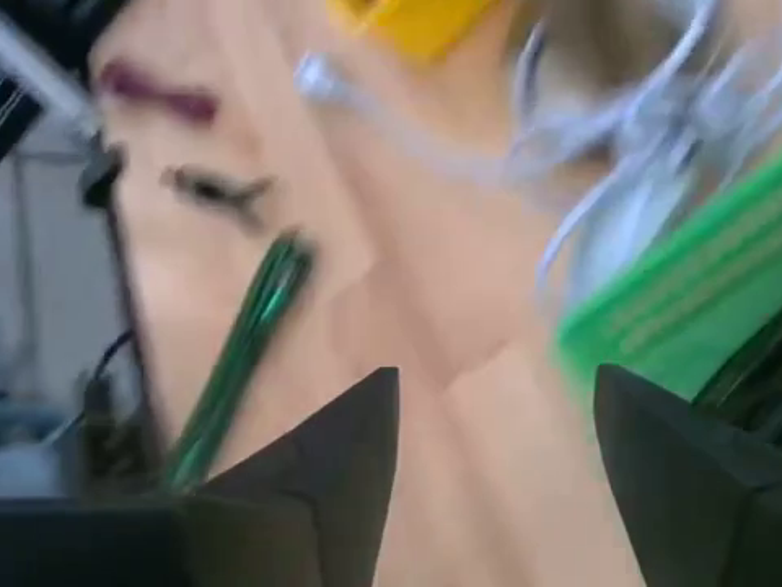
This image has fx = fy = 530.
How far should the hand move laterally to line up with the yellow basket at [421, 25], in centimetres?
Answer:
left by 2.7
Approach-axis distance from fingertips to the yellow basket, please. Give it in centimetres.
Answer:
19.8
What vertical offset, in the gripper frame, lies between the yellow basket and the gripper's approach axis, in centimetres?
Answer:
up by 9.0
